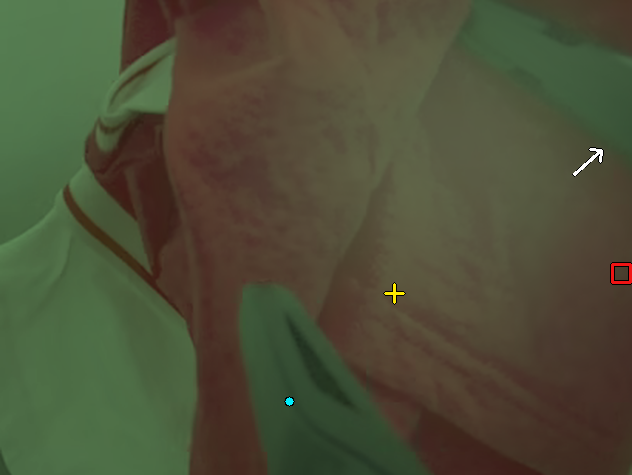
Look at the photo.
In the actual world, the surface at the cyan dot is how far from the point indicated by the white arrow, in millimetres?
129 millimetres
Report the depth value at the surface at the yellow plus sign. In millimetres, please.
173 millimetres
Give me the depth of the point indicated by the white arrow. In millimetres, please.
192 millimetres
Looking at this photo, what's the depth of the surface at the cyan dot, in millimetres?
86 millimetres
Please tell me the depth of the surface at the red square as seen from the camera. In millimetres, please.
191 millimetres
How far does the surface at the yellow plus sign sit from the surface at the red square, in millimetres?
52 millimetres
